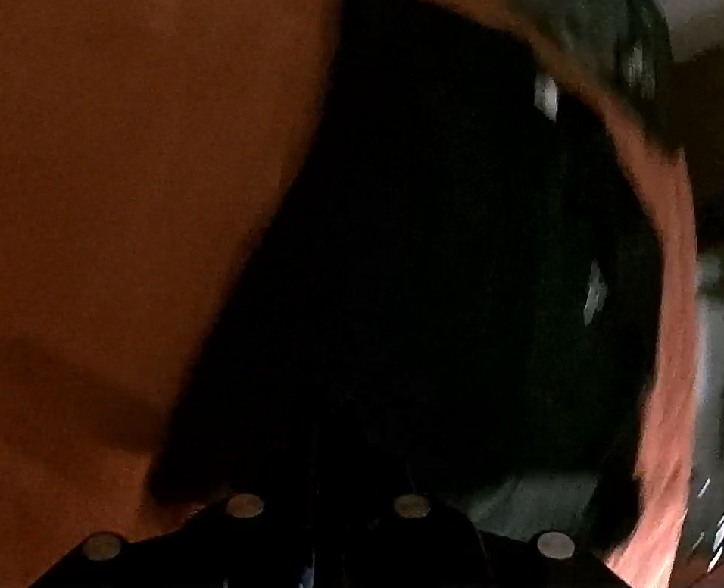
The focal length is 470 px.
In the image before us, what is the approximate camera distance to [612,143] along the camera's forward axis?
1.601ft

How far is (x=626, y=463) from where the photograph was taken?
1.486ft

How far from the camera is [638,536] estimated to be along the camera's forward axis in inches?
18.85

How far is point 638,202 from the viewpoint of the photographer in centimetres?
51.0

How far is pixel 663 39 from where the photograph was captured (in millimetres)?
565

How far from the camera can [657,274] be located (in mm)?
524
